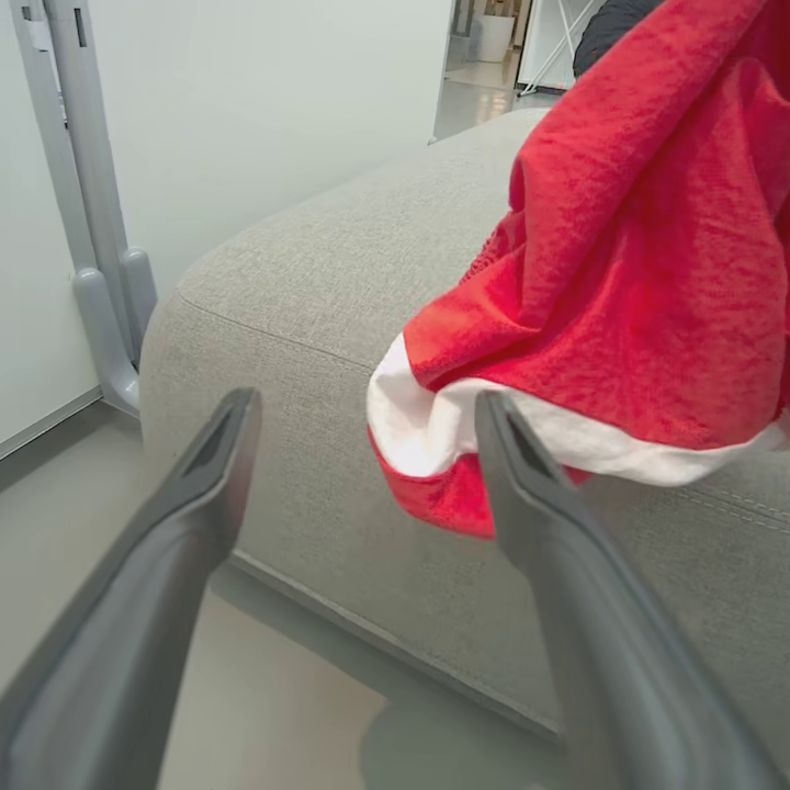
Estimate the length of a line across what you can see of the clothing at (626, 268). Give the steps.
Real span ≈ 14.5 cm
Edges: (607, 57), (647, 482)
Span in the image = √((647 − 607)² + (482 − 57)²) = 427 px
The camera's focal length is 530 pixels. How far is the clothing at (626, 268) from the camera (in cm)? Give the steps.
Depth = focal length × real span / span in the image = 530 × 14.5 / 427 = 18.0 cm
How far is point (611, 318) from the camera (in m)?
0.19
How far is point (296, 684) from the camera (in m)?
0.53
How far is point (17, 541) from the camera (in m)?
0.63
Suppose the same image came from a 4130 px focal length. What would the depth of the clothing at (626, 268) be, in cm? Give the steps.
Depth = focal length × real span / span in the image = 4130 × 14.5 / 427 = 140.2 cm
